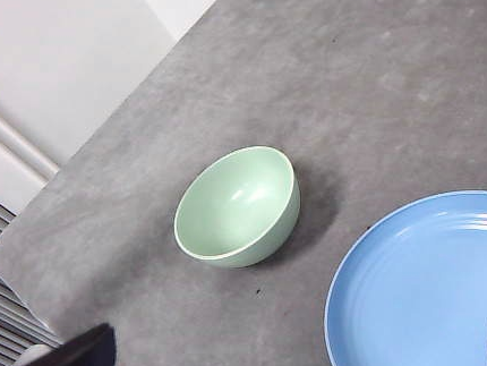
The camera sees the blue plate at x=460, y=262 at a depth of 40.7 cm.
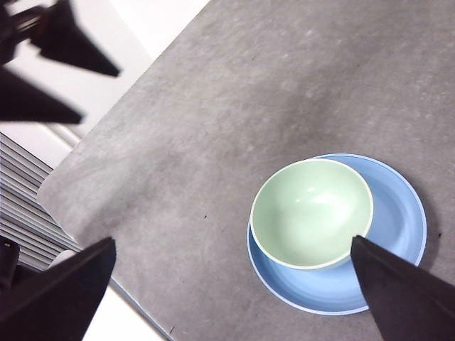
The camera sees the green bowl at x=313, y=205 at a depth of 41.0 cm.
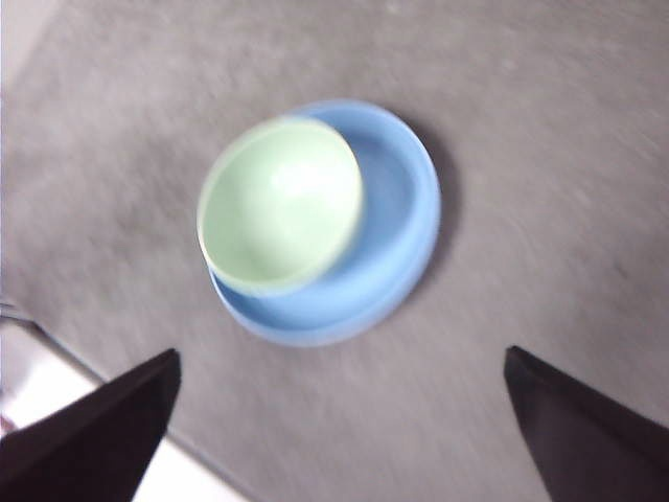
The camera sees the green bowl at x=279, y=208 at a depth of 39.5 cm.
